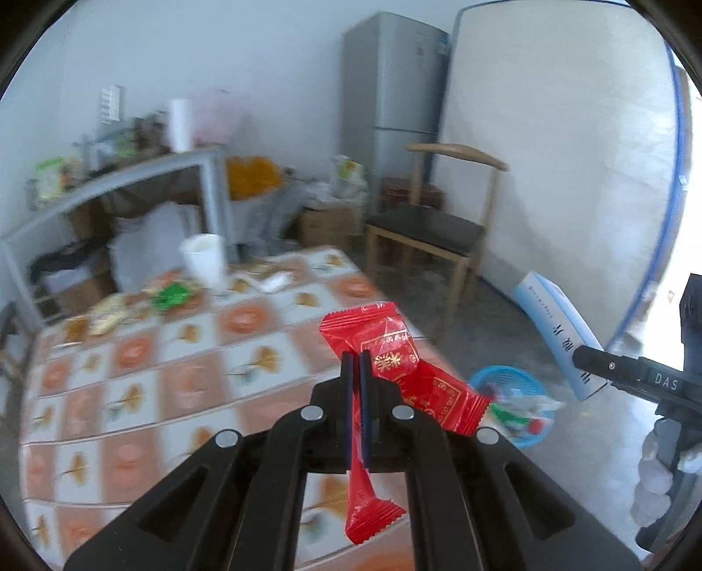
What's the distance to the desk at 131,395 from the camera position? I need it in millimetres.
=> 248 millimetres
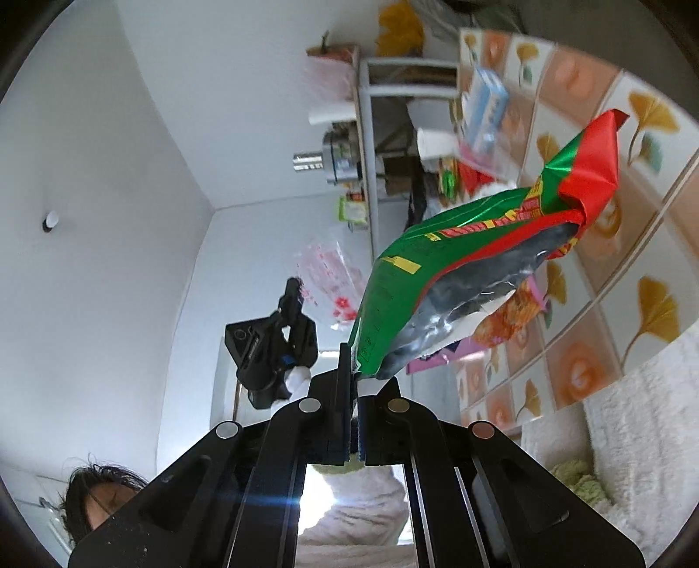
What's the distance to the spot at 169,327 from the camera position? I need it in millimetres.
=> 1987 millimetres
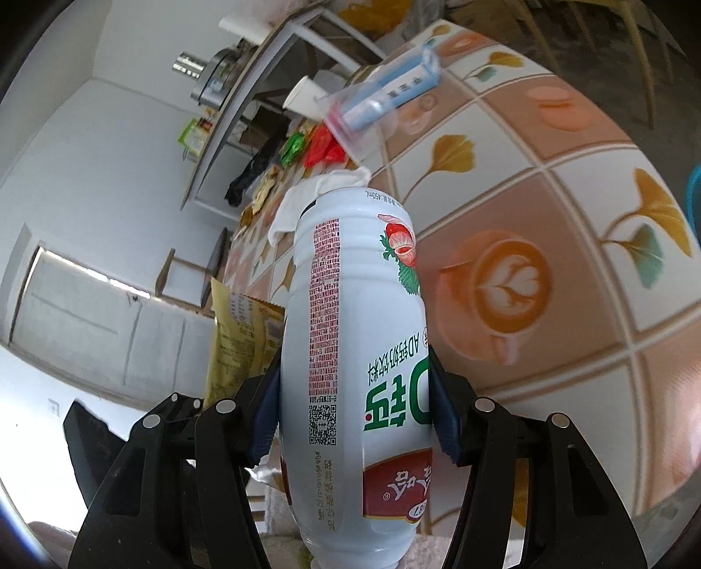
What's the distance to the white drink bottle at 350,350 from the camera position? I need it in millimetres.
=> 89 millimetres
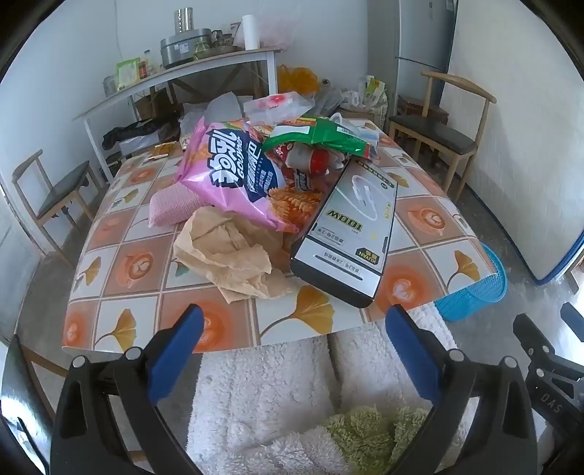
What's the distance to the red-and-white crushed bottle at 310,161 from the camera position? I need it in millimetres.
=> 278 millimetres
